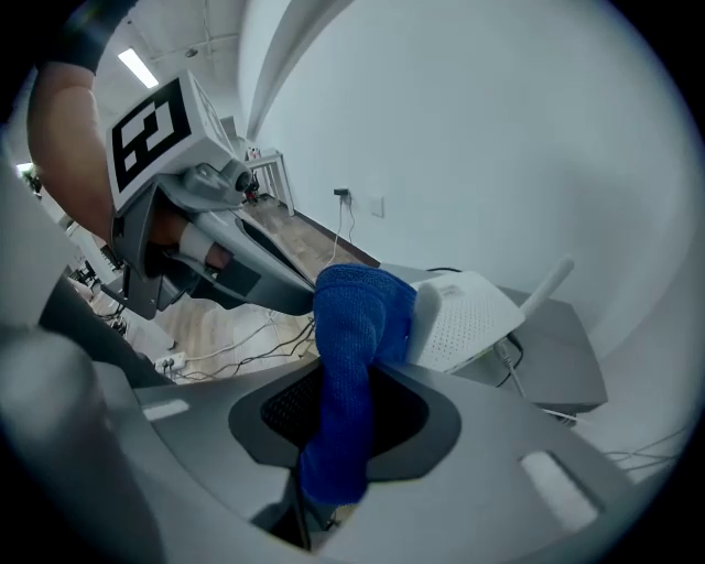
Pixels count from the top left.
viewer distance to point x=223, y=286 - 3.4 in
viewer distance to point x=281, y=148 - 57.1 in
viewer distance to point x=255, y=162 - 59.1 in
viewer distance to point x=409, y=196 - 21.1 in
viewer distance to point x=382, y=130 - 18.9 in
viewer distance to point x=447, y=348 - 6.0 in
